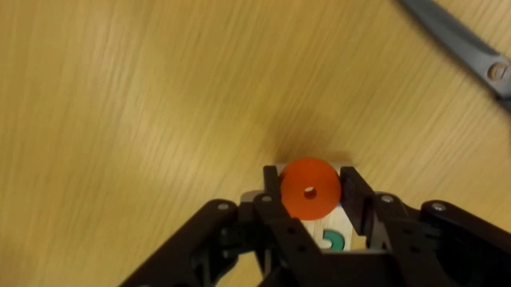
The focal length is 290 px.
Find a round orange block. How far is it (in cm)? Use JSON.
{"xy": [311, 184], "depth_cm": 16.0}
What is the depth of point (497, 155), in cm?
19.3
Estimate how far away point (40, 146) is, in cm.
18.6
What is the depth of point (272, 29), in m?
0.159
